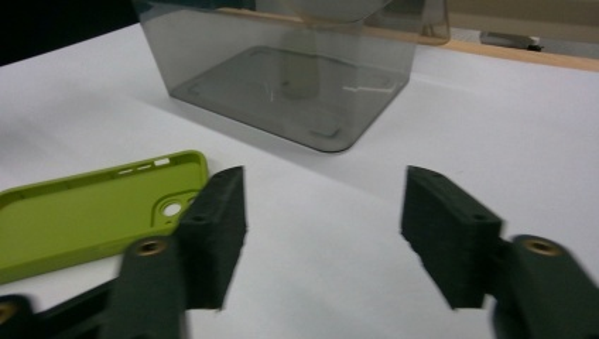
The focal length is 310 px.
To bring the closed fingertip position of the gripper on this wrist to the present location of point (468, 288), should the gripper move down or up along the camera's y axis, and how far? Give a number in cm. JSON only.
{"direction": "down", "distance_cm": 2.1}

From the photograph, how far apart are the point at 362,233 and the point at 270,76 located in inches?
5.13

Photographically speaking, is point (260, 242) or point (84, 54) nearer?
point (260, 242)

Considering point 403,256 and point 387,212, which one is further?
point 387,212

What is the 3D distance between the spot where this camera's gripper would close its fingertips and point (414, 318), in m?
0.086

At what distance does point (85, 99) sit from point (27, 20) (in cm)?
106.3

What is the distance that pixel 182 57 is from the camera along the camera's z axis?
0.277m

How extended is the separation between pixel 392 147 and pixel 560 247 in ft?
0.604

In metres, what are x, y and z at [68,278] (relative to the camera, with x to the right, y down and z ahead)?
(-0.132, 0.062, 0.174)

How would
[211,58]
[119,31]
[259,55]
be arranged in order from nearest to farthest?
1. [259,55]
2. [211,58]
3. [119,31]

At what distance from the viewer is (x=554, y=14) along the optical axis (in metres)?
1.074

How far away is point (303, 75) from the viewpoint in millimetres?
210

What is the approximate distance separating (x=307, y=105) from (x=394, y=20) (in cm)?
8.9

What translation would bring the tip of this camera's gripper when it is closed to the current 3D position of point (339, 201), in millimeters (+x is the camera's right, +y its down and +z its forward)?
(19, 13, 93)

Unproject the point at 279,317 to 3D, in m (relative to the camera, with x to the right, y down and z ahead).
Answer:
(-0.010, 0.073, 0.151)

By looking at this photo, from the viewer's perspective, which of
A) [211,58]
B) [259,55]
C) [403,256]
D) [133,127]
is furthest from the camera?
[133,127]

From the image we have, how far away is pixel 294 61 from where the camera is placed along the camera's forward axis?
207 millimetres

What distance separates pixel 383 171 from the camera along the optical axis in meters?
0.225

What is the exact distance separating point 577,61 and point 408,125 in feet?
0.951

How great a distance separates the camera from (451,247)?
7.6cm

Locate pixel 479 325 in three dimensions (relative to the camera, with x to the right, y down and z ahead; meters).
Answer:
(0.085, 0.073, 0.143)

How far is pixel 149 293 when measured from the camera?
54 mm

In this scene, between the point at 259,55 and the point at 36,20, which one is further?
the point at 36,20

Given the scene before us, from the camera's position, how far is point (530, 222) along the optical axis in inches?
7.21

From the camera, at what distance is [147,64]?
16.10 inches

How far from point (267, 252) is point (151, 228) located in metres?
0.078

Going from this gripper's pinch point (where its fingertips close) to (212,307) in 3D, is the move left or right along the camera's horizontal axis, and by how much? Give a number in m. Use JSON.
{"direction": "left", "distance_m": 0.030}
